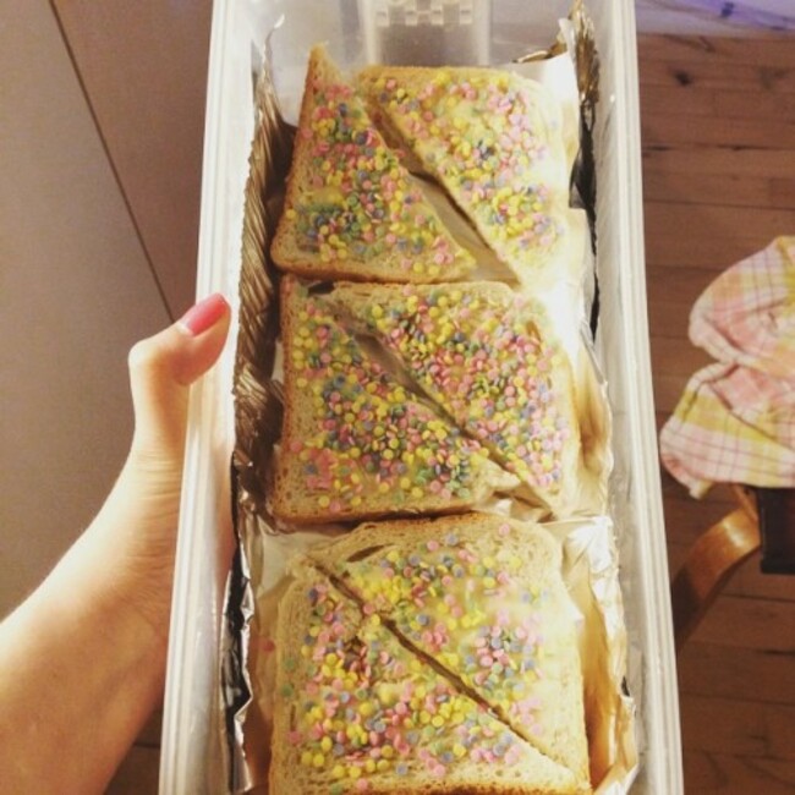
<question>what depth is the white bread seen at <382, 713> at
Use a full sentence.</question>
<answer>The distance from the camera to the white bread seen at <382, 713> is 56.6 cm.</answer>
